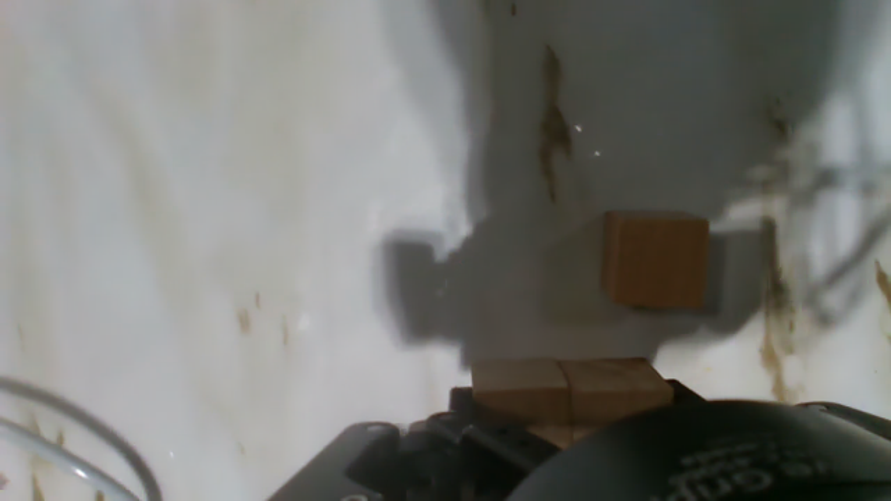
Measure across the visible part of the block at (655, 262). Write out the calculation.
True size: about 3.3 cm
Opposite edges: (655, 212), (655, 308)
Size in the image = 308 - 212 = 96 px
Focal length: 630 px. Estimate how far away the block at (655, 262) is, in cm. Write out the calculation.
Distance = focal length * true size / size in the image = 630 * 3.3 / 96 = 21.7 cm
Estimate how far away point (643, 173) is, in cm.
23.7
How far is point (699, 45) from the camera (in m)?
0.229
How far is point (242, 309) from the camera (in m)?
0.255
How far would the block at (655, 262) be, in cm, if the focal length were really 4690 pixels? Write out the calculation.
Distance = focal length * true size / size in the image = 4690 * 3.3 / 96 = 161.2 cm
